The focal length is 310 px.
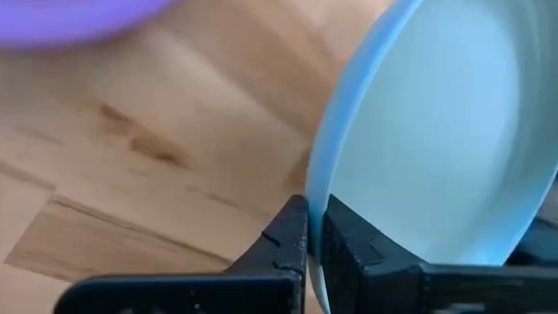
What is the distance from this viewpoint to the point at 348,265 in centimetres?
6.7

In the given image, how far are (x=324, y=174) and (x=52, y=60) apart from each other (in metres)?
0.128

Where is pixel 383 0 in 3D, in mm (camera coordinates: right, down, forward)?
(65, -98, 192)

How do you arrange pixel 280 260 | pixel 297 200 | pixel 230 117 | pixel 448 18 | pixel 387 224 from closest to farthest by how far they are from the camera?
pixel 280 260 → pixel 297 200 → pixel 448 18 → pixel 387 224 → pixel 230 117

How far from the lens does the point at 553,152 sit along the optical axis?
0.182 meters

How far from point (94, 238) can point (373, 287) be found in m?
0.155

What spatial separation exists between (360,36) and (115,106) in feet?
0.478

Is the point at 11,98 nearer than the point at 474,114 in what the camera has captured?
Yes

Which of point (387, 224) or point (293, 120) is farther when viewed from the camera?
point (293, 120)

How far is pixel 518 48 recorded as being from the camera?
15.4cm

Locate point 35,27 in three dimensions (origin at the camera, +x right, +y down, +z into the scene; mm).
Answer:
(-89, -48, 113)

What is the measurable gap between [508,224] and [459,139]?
77mm

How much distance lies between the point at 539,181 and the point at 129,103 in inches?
9.36

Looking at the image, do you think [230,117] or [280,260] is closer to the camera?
[280,260]

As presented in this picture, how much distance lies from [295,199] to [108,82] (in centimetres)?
10.7

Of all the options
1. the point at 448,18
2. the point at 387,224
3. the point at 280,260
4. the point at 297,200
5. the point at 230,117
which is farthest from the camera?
the point at 230,117

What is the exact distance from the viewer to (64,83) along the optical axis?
13.7 cm

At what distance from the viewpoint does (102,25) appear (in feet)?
0.387

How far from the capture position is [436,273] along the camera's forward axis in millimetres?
37

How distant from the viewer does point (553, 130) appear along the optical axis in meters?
0.179

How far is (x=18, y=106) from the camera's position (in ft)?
0.436

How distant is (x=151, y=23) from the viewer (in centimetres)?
14.5

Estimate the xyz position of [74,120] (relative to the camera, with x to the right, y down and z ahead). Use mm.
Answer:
(-94, -17, 143)
